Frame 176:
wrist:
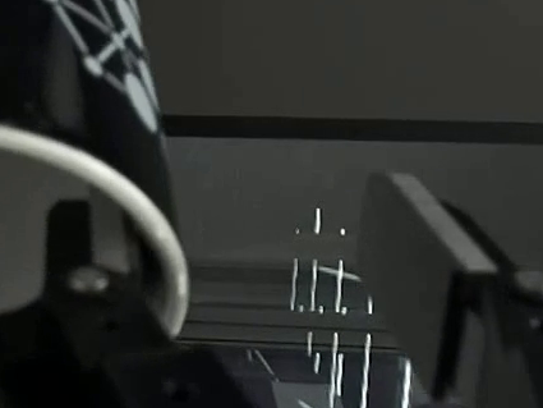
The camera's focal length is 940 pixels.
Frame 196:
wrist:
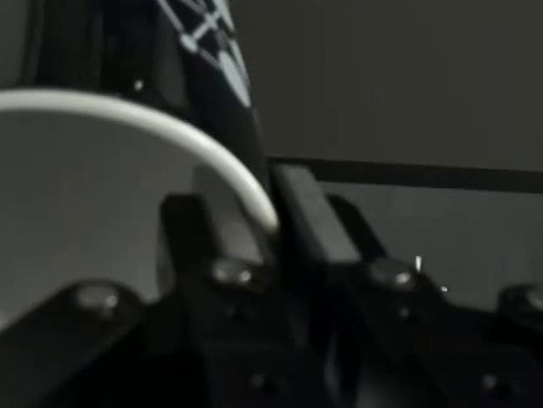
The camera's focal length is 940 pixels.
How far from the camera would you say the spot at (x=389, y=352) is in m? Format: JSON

{"answer_m": 0.12}

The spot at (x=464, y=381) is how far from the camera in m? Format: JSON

{"answer_m": 0.11}

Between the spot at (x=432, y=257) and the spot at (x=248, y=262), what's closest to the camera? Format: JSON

{"answer": "spot at (x=248, y=262)"}

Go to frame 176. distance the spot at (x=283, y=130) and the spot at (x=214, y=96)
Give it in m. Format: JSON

{"answer_m": 0.11}

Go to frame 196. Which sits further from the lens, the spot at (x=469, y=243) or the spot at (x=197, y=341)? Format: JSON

{"answer": "spot at (x=469, y=243)"}

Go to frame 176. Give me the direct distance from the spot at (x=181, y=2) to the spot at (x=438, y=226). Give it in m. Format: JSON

{"answer_m": 1.18}

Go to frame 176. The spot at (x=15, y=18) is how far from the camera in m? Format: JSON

{"answer_m": 0.14}

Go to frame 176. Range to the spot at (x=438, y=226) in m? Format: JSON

{"answer_m": 0.15}

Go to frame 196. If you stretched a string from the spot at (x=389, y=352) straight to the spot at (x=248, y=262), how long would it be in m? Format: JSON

{"answer_m": 0.02}

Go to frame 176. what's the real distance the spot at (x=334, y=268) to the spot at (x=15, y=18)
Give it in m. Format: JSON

{"answer_m": 3.66}

